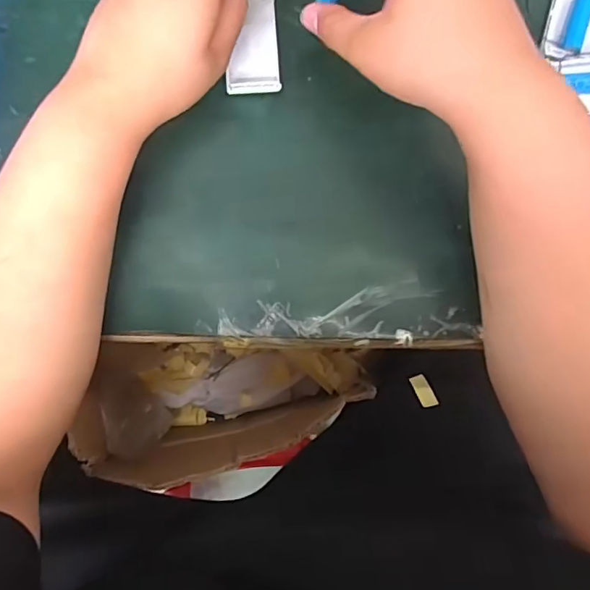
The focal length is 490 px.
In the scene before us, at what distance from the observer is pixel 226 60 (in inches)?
11.72

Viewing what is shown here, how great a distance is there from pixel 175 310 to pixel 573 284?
0.234 m

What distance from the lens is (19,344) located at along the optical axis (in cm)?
25.6

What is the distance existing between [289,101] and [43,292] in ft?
0.720

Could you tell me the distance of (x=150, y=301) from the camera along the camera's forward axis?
0.330 m

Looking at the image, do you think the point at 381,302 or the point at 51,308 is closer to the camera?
the point at 51,308

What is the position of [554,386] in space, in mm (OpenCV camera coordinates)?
(148, 53, 317)

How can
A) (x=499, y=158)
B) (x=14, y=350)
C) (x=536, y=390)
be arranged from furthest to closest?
(x=536, y=390)
(x=499, y=158)
(x=14, y=350)

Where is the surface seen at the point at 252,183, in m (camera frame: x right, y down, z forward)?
(-0.033, -0.081, 0.352)

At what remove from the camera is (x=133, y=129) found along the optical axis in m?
0.272

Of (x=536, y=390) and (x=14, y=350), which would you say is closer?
(x=14, y=350)

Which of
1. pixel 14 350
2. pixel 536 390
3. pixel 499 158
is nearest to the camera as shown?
pixel 14 350

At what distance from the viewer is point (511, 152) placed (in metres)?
0.282

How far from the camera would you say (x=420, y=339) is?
1.163ft

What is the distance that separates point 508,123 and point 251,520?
31.3cm

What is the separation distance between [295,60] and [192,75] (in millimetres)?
109

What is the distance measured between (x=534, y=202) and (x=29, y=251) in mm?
276

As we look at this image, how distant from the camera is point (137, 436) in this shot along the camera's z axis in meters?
0.664

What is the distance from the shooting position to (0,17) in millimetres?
339

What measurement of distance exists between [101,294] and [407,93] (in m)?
0.221

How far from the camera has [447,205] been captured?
35.3cm

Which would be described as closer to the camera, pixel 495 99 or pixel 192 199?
pixel 495 99

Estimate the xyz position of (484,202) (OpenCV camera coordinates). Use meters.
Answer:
(0.107, -0.054, 0.304)
